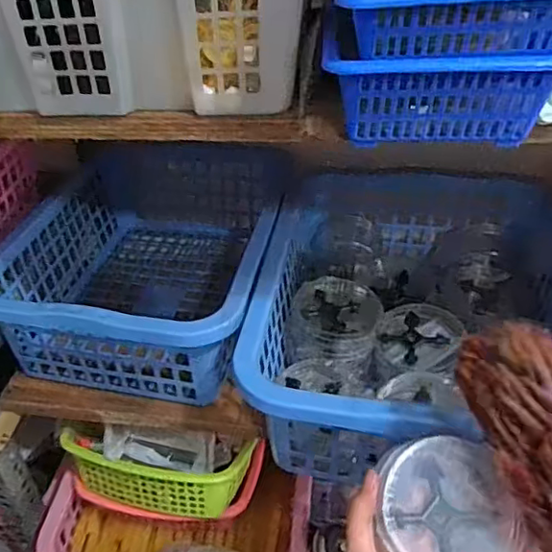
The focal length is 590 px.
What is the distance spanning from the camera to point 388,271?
2.434 feet

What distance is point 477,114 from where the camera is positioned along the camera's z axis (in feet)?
1.147

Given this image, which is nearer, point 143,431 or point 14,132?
point 14,132

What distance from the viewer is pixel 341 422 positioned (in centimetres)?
48.2

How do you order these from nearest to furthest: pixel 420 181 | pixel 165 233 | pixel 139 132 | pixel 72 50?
1. pixel 72 50
2. pixel 139 132
3. pixel 420 181
4. pixel 165 233

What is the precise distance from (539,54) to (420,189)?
0.501 meters

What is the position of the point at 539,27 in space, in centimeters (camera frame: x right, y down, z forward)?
(12.7, -12.3, 31.0)

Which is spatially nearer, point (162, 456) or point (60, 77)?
point (60, 77)

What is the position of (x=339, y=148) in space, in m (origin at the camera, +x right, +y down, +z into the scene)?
(0.079, -0.172, 0.807)

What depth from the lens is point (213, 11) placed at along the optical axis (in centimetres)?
36.0

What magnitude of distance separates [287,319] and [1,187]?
1.332ft

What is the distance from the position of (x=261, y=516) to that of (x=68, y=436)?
27.4 centimetres

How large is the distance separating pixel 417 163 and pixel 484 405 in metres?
0.498

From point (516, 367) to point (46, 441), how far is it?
73.3 cm

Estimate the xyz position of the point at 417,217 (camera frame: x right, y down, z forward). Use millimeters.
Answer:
(180, -78, 810)

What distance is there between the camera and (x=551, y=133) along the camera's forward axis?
0.397 m

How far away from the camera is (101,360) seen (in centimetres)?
63.9

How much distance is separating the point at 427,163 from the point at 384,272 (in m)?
0.179

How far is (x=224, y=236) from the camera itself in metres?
0.914

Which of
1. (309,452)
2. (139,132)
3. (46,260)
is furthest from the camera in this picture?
(46,260)

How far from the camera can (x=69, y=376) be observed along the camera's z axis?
0.665m

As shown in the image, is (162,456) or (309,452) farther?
(162,456)

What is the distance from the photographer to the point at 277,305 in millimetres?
628
